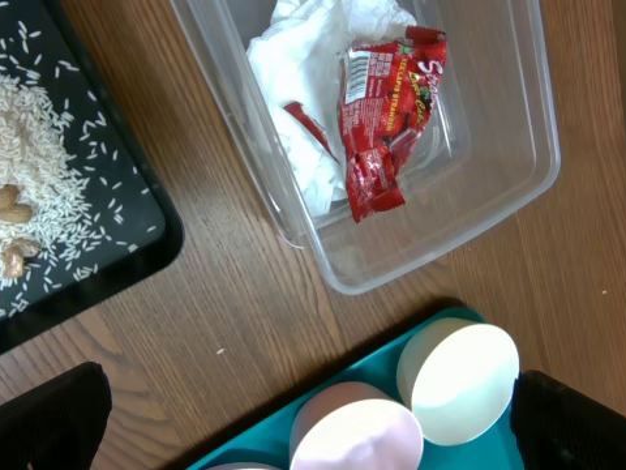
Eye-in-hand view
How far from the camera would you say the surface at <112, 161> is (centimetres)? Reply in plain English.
Somewhere near 28.1cm.
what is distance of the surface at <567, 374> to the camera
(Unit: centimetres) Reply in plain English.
The camera is 50.6cm from the surface at <567, 374>.
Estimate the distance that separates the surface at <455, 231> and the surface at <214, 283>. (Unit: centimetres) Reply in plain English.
It comes to 18.1cm.
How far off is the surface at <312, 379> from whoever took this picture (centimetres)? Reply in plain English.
It's 37.8cm away.
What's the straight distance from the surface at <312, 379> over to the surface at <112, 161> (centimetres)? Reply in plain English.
I get 24.2cm.
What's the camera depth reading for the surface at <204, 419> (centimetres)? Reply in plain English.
The camera is 34.9cm from the surface at <204, 419>.
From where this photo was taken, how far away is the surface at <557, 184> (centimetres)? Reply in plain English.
43.5cm.
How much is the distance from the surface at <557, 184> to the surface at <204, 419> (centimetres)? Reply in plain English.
Straight line: 40.8cm.
